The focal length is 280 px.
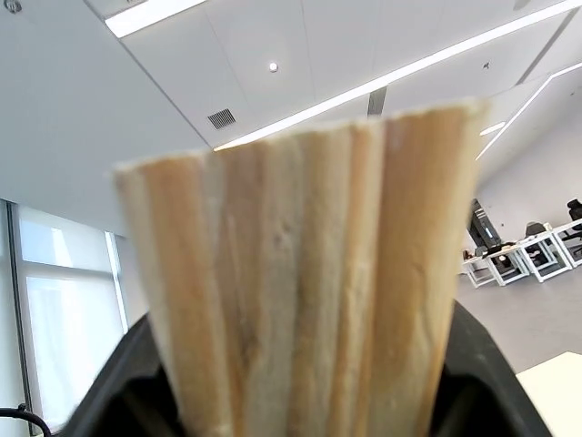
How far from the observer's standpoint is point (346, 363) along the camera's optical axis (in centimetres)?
5.7

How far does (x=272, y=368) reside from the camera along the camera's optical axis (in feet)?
0.19

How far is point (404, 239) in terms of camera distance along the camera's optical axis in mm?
52

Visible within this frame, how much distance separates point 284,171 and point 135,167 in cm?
2.6

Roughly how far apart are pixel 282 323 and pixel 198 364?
0.76 inches

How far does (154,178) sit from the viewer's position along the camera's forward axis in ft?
0.16

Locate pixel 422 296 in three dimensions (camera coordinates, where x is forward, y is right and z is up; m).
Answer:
(0.054, 0.023, -0.012)

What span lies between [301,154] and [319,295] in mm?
27

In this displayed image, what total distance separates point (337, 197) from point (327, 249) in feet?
0.03

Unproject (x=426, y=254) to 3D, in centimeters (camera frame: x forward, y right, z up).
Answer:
(5.2, 2.3, -0.4)

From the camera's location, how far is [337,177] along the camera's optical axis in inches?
1.95

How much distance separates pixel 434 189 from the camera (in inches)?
1.93

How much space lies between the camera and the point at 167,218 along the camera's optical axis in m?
0.05

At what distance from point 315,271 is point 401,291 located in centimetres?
1.7

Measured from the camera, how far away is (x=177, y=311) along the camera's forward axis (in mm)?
54

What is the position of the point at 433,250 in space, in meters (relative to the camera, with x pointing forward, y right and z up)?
(0.052, 0.024, -0.003)

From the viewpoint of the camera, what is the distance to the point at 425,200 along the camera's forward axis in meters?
0.05
